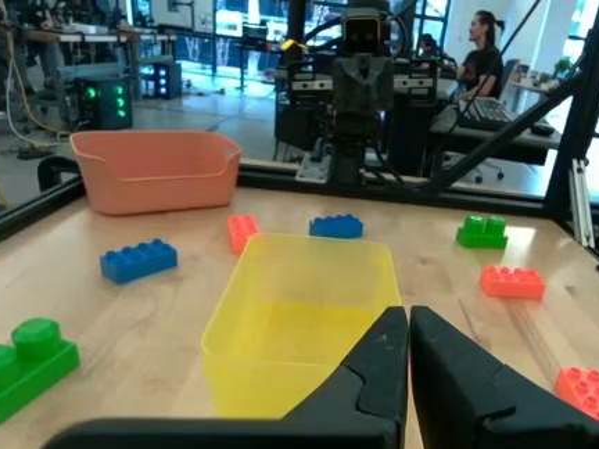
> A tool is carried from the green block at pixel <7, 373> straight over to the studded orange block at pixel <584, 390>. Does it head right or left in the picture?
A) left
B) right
B
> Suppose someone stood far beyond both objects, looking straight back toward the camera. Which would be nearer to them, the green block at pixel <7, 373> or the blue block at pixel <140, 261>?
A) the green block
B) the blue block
B
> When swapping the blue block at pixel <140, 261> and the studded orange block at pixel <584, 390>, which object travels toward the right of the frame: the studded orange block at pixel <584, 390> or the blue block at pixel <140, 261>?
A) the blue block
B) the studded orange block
A
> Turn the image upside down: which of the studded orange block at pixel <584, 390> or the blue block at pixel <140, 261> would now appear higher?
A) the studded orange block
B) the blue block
A
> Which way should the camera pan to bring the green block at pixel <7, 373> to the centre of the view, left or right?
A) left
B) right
A
